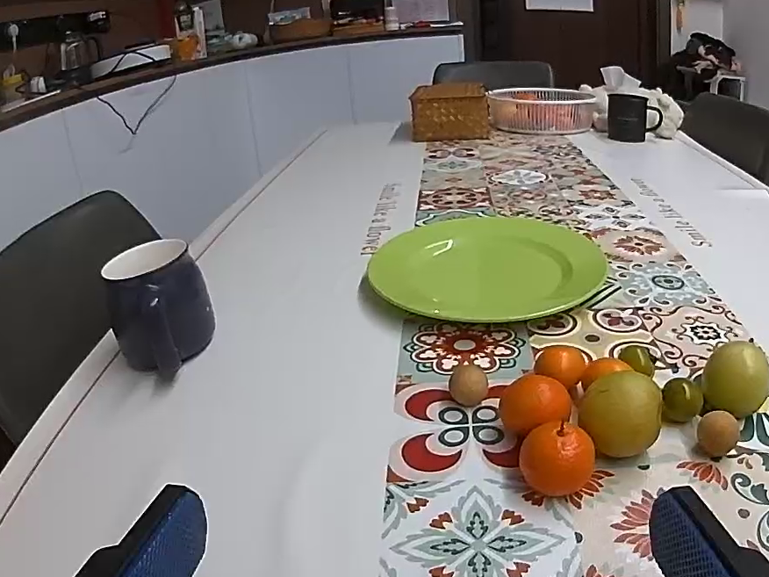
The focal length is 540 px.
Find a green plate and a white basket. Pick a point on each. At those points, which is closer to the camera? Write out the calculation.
Green plate: at (485, 269), depth ≈ 51.0 cm
White basket: at (519, 111), depth ≈ 107.8 cm
Depths: 51.0 < 107.8
Closer to the camera: green plate
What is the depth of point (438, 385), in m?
0.373
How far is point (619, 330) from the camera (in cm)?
41.3
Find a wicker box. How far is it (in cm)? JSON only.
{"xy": [450, 111], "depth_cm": 102.9}
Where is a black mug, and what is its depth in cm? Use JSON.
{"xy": [626, 106], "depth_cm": 98.6}
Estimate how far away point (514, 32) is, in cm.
225.0
